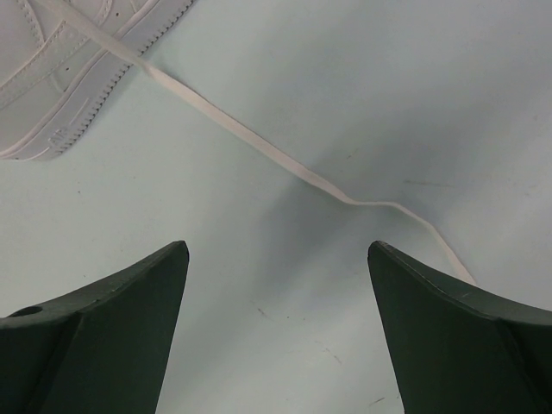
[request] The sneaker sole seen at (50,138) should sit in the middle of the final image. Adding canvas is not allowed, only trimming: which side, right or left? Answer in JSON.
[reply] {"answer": "right"}
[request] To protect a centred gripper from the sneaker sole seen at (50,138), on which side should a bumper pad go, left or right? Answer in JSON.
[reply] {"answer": "left"}
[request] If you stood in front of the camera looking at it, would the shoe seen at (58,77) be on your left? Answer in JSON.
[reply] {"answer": "no"}
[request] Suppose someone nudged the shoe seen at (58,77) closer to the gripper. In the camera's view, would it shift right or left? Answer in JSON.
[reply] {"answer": "right"}
